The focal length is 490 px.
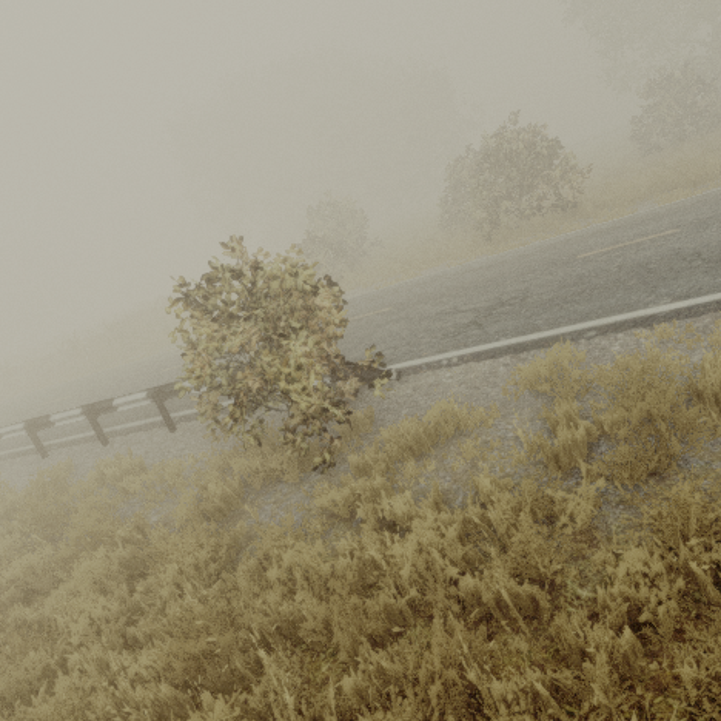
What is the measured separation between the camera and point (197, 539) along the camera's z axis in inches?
197

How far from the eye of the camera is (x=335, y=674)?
11.8 feet

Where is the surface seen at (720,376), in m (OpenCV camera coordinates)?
(3.13, 0.13, 4.36)

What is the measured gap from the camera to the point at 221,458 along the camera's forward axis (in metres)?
7.10

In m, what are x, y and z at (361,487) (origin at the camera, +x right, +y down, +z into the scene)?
(0.00, 1.24, 4.88)

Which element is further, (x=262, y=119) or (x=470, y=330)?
(x=262, y=119)

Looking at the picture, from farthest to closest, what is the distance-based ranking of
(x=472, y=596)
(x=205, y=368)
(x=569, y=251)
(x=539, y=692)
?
(x=569, y=251) > (x=205, y=368) > (x=472, y=596) > (x=539, y=692)

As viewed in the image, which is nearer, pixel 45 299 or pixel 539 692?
pixel 539 692

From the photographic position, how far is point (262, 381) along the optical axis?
587 centimetres

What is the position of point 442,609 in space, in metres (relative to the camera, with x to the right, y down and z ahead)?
(0.57, 1.71, 3.47)

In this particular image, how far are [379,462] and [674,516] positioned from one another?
8.22 ft

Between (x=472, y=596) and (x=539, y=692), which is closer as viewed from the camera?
(x=539, y=692)

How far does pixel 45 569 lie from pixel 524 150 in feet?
53.3

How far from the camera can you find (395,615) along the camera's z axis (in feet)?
12.4

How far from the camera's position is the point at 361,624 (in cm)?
362

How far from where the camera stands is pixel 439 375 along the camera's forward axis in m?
7.46

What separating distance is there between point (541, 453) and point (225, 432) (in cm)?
418

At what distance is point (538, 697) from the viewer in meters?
2.91

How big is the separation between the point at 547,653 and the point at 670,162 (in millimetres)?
19011

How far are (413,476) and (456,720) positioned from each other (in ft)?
8.08

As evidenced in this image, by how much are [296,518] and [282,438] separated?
104 centimetres

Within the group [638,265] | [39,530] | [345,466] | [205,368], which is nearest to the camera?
[205,368]

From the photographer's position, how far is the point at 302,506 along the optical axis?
5409 mm
